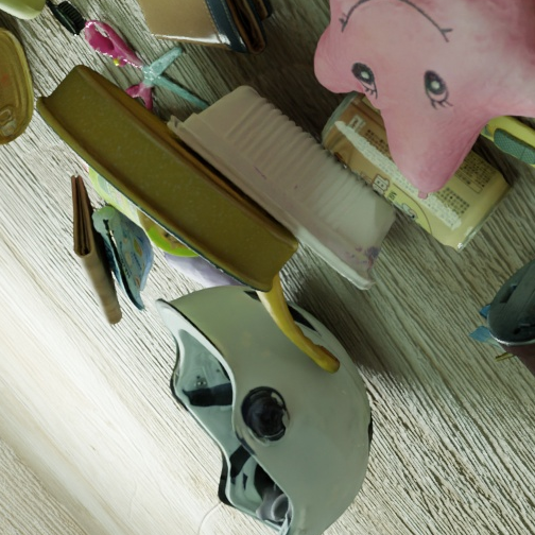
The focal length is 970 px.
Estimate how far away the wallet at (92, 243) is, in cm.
93.0
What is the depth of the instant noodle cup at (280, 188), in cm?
68.9
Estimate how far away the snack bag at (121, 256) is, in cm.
94.3
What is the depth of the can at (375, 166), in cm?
62.2
